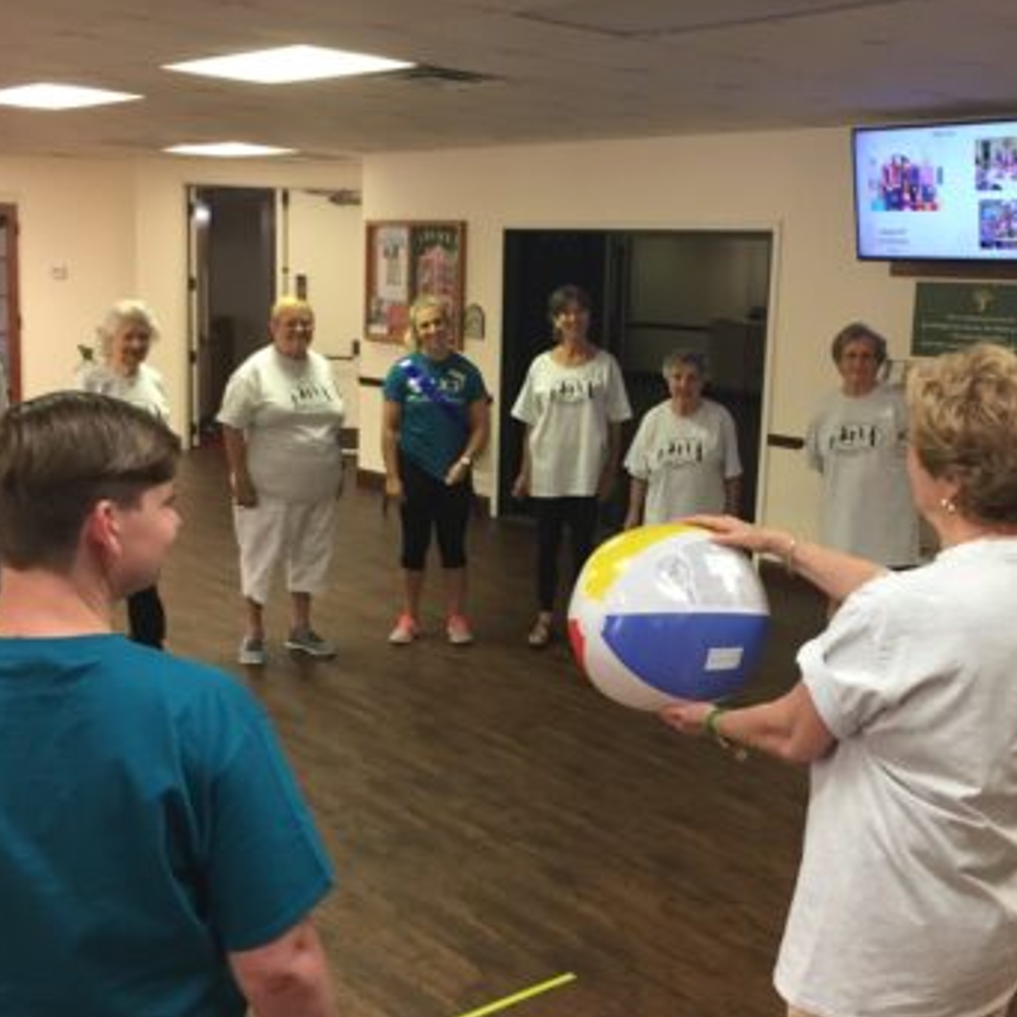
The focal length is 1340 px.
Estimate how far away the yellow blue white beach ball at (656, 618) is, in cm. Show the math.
Edge pixels: (567, 618), (769, 618)
Actual span ≈ 31.7 cm
Span in pixels = 769 - 567 = 202 px
Depth = focal length × actual span / span in pixels = 1340 × 31.7 / 202 = 210.3 cm
